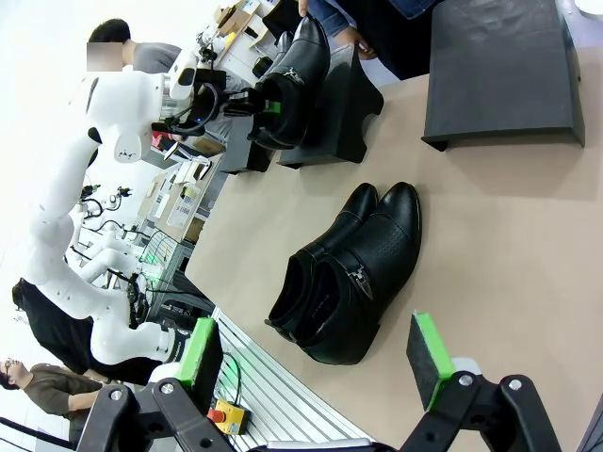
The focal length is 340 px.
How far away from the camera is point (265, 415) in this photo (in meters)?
0.71

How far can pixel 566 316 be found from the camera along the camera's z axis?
25.4 cm

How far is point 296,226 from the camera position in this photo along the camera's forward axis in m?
0.70

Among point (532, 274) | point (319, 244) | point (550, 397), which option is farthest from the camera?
point (319, 244)

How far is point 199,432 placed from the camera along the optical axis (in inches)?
2.91

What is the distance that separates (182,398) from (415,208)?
413 mm

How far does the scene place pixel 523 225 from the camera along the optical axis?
33.1cm

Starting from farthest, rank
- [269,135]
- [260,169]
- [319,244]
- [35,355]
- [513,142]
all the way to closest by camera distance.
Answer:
[35,355]
[260,169]
[269,135]
[319,244]
[513,142]

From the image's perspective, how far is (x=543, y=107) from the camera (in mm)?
291

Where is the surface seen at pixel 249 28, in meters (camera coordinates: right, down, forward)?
(-0.481, -1.854, 2.696)

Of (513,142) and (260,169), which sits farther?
(260,169)

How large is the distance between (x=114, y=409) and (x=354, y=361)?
0.39 metres

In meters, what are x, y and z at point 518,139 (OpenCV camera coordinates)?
(0.283, -0.121, 0.372)

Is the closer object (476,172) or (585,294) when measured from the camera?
(585,294)

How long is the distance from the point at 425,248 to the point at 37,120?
3.68m

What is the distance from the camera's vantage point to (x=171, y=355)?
0.93 meters

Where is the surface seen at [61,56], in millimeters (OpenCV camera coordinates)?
(-2406, -1759, 2474)

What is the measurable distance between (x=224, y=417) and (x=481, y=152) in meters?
0.78

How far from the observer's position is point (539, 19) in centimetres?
29.0

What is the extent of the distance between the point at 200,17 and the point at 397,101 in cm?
341.9

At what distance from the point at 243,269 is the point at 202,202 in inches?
49.66

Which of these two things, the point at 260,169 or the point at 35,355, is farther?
the point at 35,355

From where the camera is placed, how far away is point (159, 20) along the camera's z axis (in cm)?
284.8
